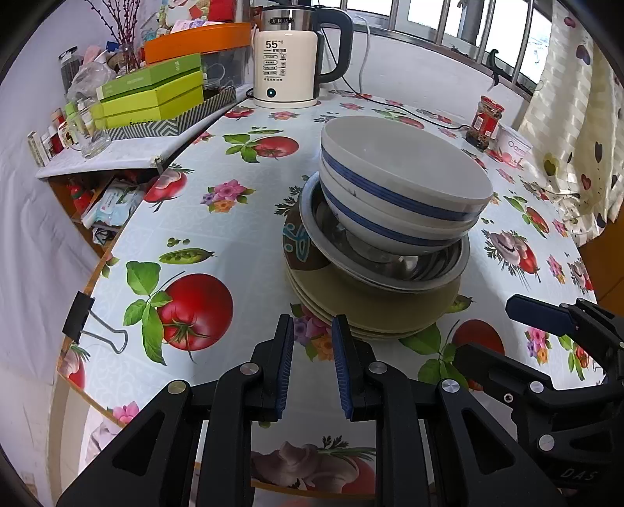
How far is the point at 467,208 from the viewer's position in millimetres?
93

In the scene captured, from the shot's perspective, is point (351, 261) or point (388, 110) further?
point (388, 110)

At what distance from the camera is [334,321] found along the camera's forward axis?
11.3 centimetres

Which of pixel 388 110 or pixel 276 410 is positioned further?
pixel 388 110

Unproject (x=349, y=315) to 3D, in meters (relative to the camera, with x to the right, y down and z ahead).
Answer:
(0.024, 0.033, 0.144)

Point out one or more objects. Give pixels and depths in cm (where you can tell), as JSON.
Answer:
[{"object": "steel bowl", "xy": [390, 268]}, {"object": "binder clip", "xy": [84, 319]}, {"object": "yoghurt cup", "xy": [513, 145]}, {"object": "electric kettle", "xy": [288, 58], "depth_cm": 33.3}, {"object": "red-lidded jar", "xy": [486, 121], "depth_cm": 37.6}]

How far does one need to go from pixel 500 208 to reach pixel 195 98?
626mm

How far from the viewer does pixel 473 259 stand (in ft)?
0.727

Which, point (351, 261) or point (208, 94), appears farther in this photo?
point (208, 94)

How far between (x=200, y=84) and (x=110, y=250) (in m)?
0.417

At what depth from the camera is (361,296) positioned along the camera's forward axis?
15.3 centimetres

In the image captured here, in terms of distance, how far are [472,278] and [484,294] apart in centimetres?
2.2

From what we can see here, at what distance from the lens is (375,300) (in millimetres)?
152

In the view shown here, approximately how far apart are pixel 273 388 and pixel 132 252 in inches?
8.61

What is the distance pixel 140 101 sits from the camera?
292mm

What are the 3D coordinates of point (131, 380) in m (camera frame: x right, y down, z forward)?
(-0.140, 0.093, 0.131)

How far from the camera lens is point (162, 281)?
18.4 centimetres

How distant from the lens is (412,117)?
48.1 cm
